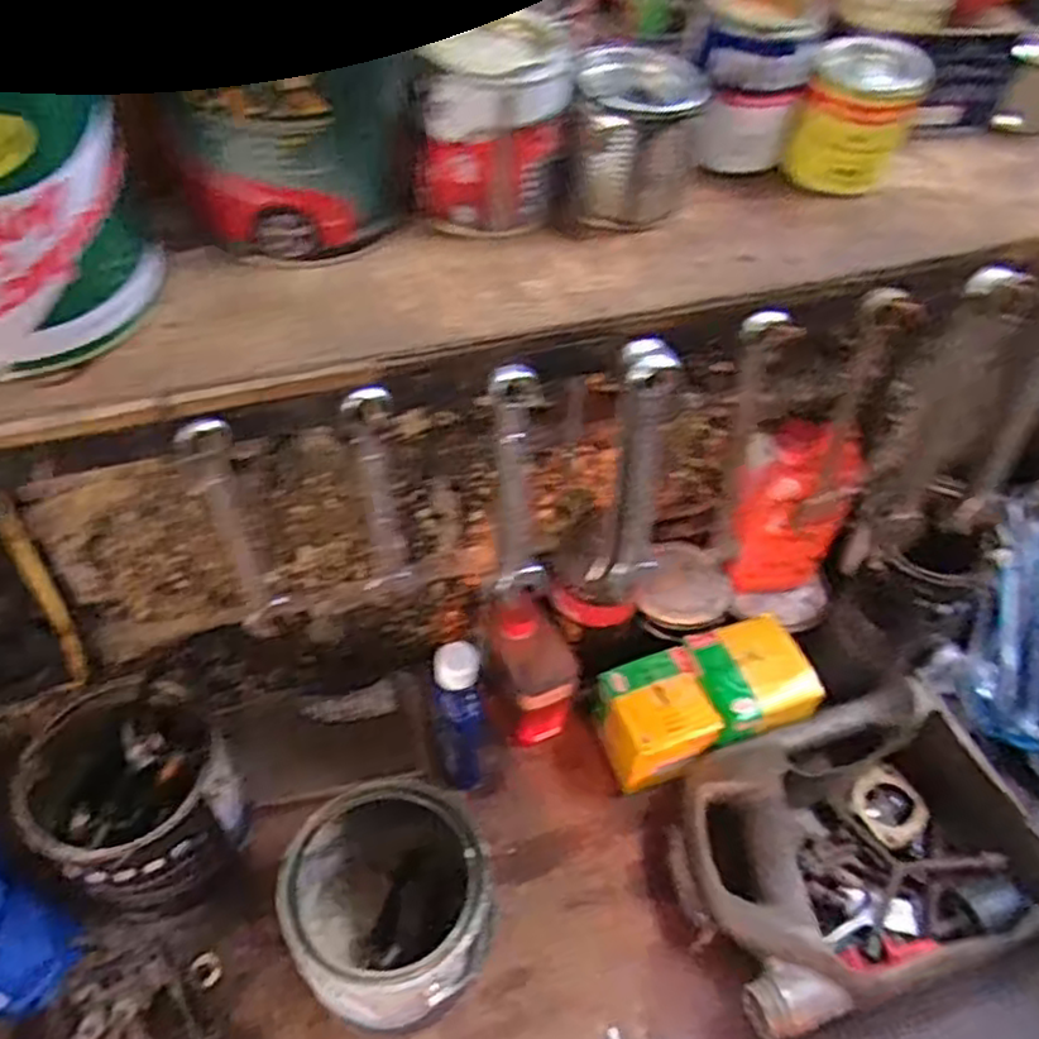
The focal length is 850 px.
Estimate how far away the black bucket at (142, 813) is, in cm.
73.1
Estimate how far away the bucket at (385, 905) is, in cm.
68.4
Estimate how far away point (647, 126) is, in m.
0.40
